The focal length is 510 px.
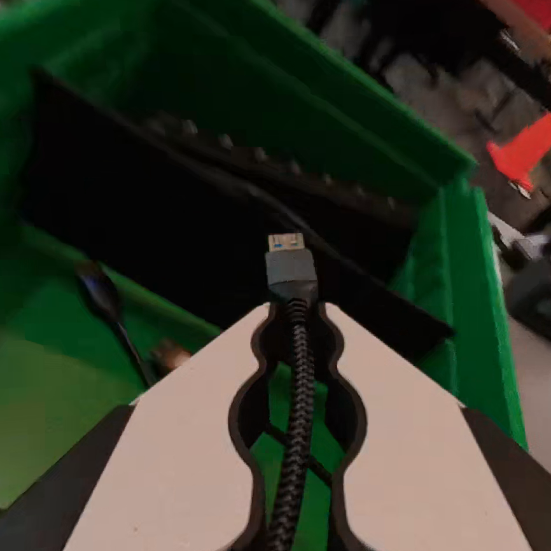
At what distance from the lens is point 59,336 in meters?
0.223

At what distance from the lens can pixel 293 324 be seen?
13.8cm

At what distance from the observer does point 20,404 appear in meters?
0.195

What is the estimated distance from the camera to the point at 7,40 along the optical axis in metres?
0.177

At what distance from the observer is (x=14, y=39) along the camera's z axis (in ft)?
0.594

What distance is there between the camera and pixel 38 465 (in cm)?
18.3

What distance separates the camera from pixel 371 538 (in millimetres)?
65
